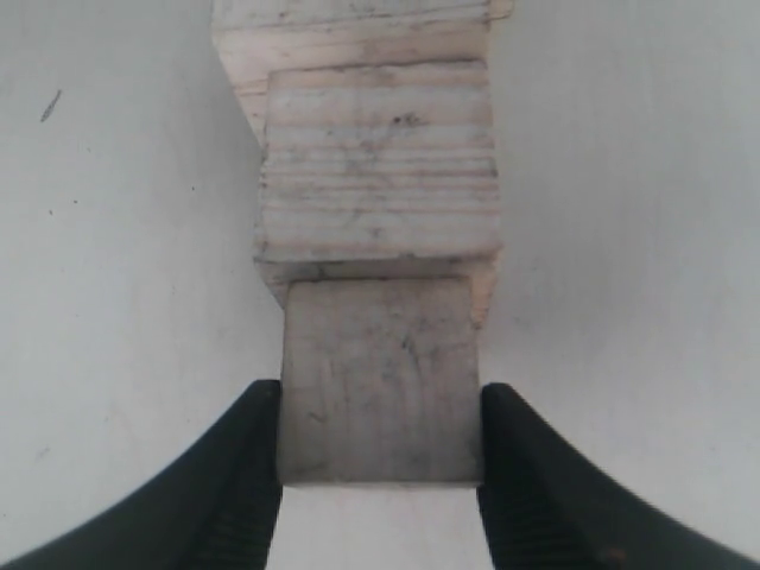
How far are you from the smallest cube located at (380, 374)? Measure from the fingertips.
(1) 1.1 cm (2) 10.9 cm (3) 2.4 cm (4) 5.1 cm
(1) 1.1 cm
